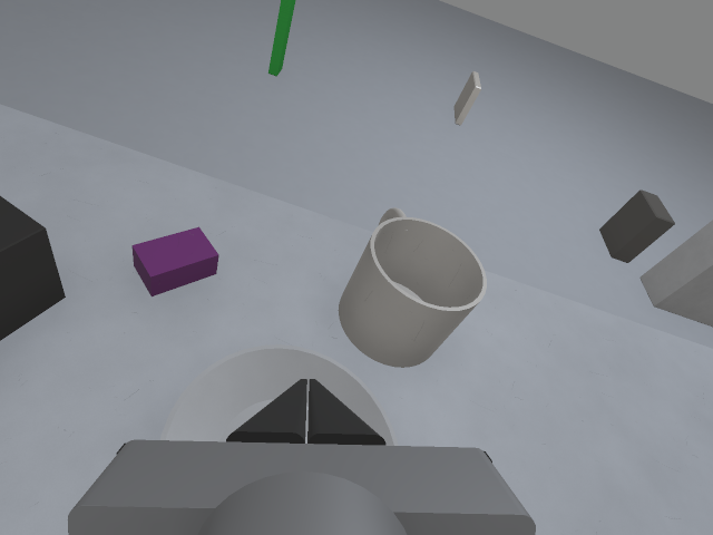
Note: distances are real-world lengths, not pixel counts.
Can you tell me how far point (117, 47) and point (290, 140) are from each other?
864 millimetres

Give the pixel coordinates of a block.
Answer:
(175,260)

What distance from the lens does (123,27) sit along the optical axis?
5.963ft

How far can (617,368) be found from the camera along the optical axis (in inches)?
16.70

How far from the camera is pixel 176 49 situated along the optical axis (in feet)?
6.017

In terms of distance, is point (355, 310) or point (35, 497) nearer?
point (35, 497)

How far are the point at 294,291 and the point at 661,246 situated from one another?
7.124ft

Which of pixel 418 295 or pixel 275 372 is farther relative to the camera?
pixel 418 295

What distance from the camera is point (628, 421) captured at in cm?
38.3

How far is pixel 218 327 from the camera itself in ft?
1.010

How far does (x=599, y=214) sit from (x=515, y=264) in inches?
29.81

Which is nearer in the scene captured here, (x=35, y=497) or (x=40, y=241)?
(x=35, y=497)

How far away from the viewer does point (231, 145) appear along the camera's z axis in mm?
1492

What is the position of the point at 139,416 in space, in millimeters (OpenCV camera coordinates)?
(-134, 92, 249)

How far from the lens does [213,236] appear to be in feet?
1.195

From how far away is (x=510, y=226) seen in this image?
1724mm

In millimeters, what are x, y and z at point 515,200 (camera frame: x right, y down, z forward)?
(675, -289, 1880)

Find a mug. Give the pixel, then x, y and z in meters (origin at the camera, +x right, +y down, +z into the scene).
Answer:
(423, 275), at (0.058, 0.007, 0.380)

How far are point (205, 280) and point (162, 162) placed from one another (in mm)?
156
